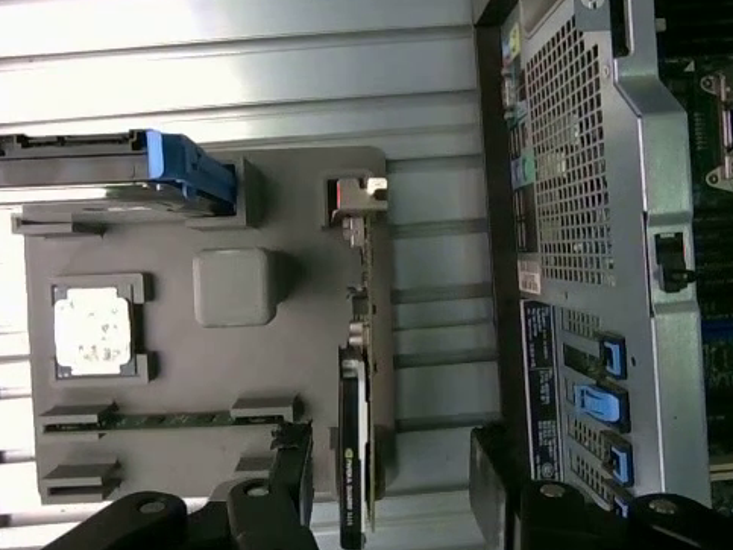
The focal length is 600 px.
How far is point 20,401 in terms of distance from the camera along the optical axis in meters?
0.366

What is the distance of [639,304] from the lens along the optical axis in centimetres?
20.9

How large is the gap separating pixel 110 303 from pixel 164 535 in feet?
0.907

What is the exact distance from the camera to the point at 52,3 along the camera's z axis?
358mm

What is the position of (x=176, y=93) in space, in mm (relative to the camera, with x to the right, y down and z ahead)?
(-116, -111, 362)

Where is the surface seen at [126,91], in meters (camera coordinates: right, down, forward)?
(-0.147, -0.112, 0.361)

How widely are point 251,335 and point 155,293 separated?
0.063 m

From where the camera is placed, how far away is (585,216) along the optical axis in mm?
251

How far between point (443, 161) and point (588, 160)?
13.3 cm

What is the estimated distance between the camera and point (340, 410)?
278 millimetres

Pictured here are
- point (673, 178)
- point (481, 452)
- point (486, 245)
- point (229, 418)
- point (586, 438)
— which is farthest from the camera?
point (486, 245)

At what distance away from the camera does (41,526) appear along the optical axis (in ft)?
1.217

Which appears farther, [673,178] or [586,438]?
[586,438]

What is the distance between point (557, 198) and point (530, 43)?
8.3cm

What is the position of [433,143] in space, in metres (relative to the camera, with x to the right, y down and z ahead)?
(0.041, -0.081, 0.366)

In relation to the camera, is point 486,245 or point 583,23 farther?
point 486,245

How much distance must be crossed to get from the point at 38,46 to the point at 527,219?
1.021 ft

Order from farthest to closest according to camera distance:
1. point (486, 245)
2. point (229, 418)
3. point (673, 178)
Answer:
point (486, 245)
point (229, 418)
point (673, 178)

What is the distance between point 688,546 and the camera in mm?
89

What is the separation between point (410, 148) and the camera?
366mm

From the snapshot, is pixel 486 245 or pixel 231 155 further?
pixel 486 245

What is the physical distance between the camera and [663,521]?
0.095 metres

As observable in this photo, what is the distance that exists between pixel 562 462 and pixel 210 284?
24.7cm
